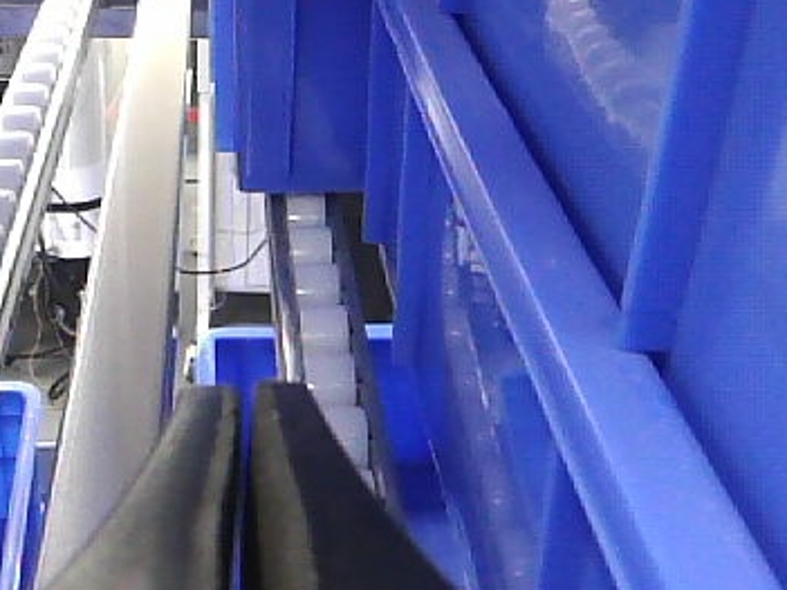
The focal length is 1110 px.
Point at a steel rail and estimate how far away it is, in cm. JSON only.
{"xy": [137, 250], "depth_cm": 52.3}
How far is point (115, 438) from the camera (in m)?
0.408
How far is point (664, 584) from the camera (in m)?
0.170
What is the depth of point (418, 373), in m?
0.455
